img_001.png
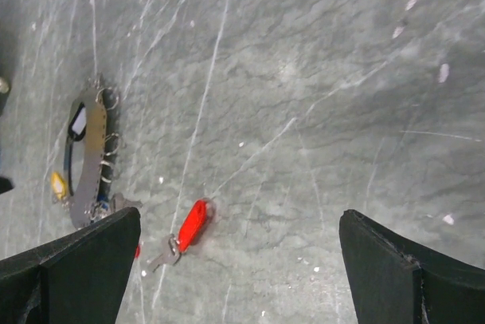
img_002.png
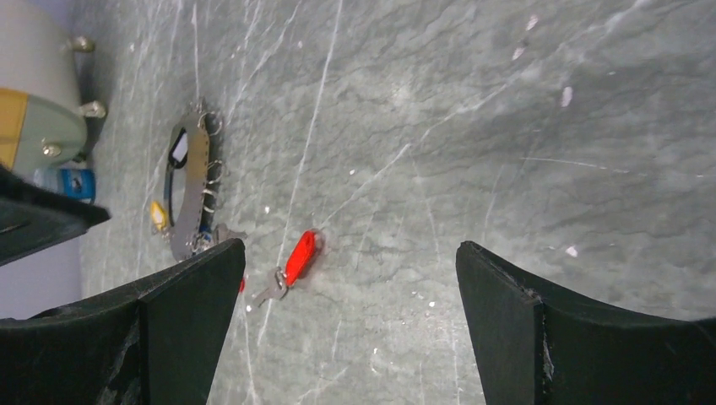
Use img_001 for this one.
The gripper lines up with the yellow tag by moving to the left.
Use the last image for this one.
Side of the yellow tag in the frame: left.
